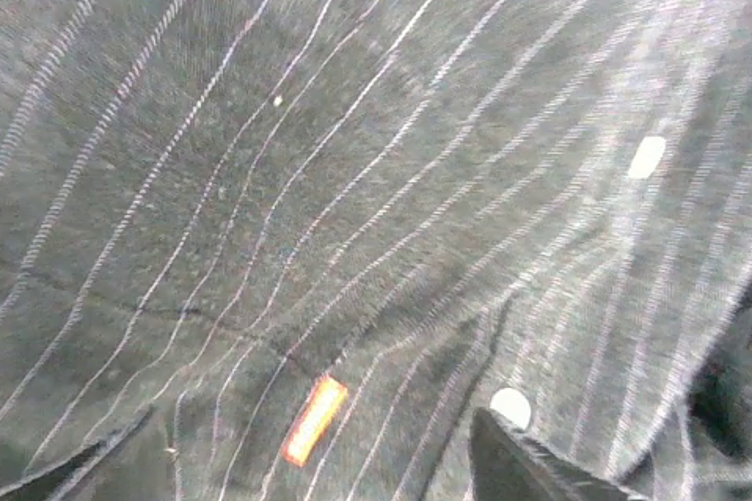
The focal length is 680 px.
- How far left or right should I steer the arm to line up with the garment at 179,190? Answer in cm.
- 2.5 centimeters left
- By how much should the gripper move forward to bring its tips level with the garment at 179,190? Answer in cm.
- 2.0 centimeters
